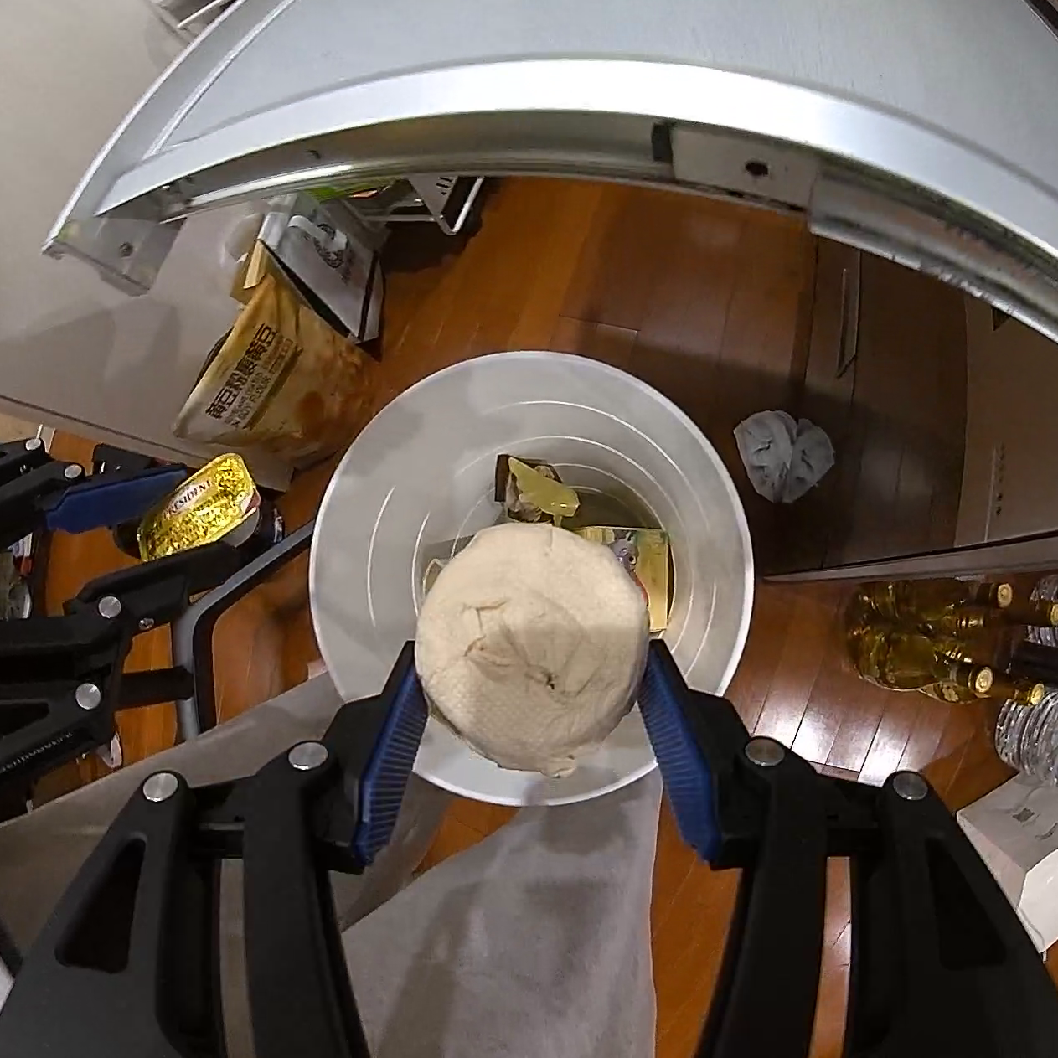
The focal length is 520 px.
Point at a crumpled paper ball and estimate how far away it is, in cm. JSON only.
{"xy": [534, 652], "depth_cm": 10.1}
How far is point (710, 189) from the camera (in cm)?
8.1
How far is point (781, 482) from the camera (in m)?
0.692
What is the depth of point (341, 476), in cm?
32.4
